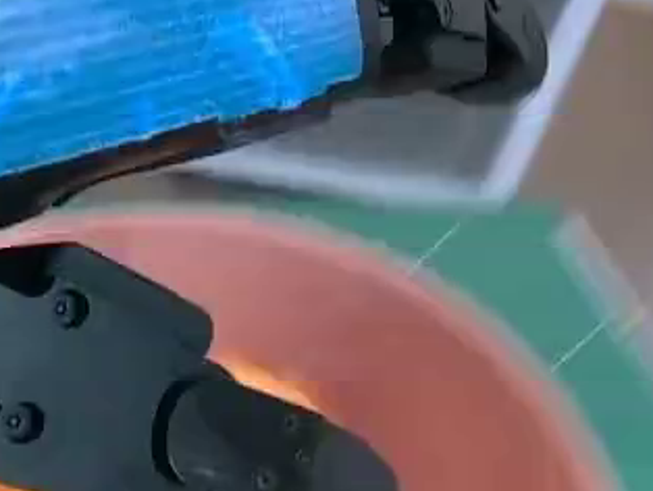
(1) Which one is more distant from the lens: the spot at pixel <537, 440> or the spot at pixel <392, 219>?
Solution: spot at pixel <392, 219>
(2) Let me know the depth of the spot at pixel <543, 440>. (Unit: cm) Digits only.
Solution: 21
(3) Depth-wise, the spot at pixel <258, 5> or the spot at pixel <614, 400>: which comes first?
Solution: spot at pixel <258, 5>
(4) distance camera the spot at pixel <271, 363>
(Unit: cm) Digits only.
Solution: 24
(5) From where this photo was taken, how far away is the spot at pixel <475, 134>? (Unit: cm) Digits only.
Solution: 149
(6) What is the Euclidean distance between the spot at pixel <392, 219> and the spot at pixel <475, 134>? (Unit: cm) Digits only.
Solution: 112
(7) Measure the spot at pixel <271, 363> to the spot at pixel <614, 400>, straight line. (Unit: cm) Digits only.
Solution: 18
